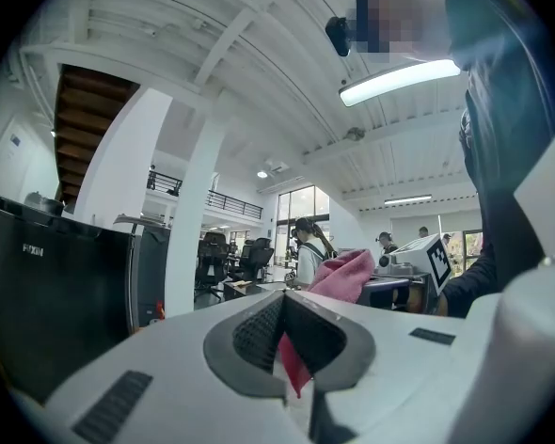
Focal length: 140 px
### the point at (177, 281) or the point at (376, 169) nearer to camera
point at (177, 281)

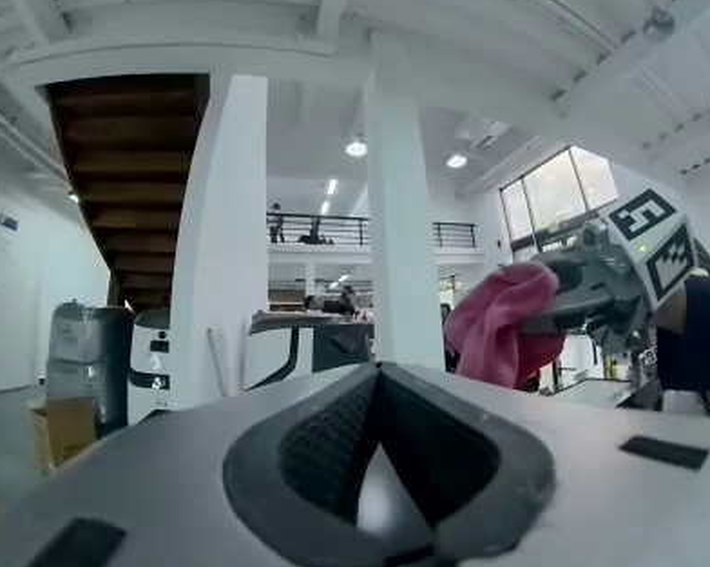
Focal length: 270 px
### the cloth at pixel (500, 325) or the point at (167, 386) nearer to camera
cloth at pixel (500, 325)

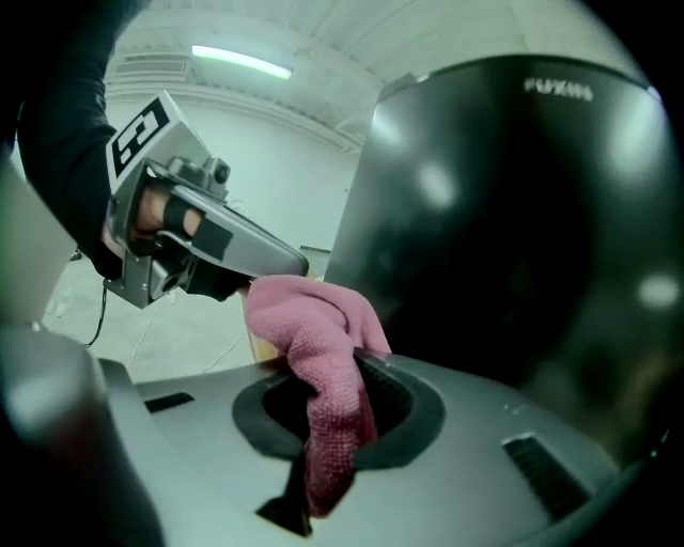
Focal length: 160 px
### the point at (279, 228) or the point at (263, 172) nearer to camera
point at (263, 172)

